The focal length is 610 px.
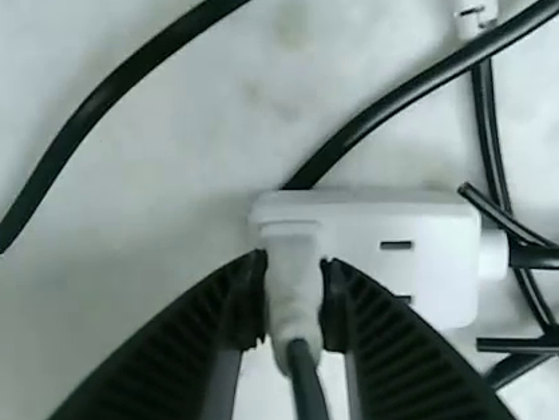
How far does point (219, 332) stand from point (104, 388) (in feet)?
0.074

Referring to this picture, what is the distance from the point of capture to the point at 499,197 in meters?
0.158

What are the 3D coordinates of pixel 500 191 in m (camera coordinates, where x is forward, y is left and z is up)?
(0.158, -0.058, 0.005)

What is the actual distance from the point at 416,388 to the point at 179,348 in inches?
1.57

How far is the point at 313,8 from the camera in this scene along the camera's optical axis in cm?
15.1

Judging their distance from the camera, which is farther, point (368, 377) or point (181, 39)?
point (181, 39)

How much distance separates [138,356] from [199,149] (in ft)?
0.244

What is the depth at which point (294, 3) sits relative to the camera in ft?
0.496

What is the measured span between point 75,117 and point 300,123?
58 mm

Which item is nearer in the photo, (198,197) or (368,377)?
(368,377)

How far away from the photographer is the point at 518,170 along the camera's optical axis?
0.521ft

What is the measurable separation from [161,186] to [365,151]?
5.7 cm

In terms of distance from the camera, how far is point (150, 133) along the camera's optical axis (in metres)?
0.163

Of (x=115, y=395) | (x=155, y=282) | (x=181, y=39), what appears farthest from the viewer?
(x=155, y=282)

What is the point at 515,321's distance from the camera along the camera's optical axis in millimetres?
173

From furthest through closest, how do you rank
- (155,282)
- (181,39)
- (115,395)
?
1. (155,282)
2. (181,39)
3. (115,395)

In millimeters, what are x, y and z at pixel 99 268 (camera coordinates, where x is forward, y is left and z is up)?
(177, 51, -17)

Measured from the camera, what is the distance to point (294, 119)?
0.524ft

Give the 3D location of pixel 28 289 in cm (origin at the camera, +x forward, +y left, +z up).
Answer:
(18.0, 7.2, -2.3)

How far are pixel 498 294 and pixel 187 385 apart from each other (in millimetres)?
107

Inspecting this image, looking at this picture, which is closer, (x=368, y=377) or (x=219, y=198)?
(x=368, y=377)

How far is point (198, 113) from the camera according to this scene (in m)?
0.161

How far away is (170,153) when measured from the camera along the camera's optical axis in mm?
165
